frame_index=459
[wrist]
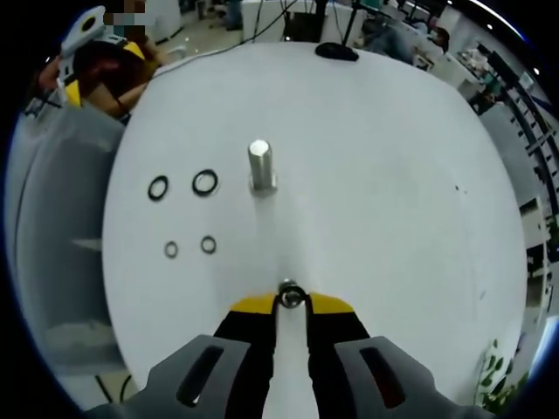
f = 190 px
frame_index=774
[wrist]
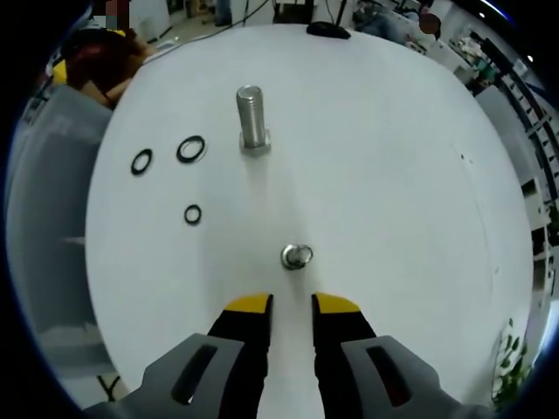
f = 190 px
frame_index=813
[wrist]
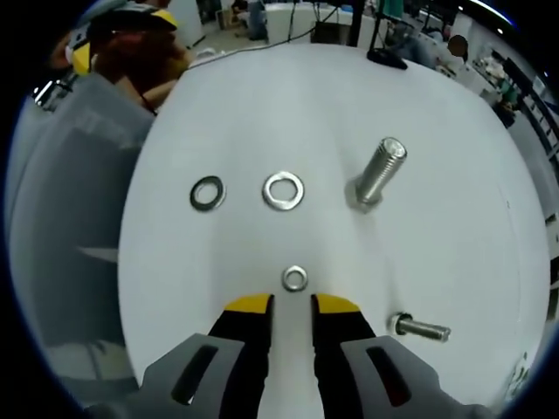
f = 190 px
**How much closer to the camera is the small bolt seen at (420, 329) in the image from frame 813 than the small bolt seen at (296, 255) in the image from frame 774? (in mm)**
66 mm

